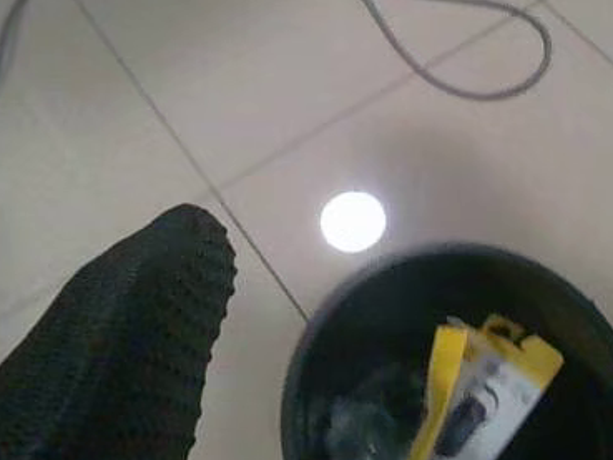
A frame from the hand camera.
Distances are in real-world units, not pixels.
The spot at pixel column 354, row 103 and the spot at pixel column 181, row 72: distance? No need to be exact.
0.24 m

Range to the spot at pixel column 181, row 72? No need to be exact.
0.91 m

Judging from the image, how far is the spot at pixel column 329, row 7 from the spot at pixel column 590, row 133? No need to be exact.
0.41 m

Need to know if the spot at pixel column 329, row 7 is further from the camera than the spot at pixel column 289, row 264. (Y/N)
Y

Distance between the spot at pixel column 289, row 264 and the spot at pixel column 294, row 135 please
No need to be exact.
0.18 m

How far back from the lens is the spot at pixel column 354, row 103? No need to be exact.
0.89 m

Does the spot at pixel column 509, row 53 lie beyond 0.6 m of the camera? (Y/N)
Y

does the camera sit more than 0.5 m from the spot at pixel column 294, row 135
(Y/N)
Y

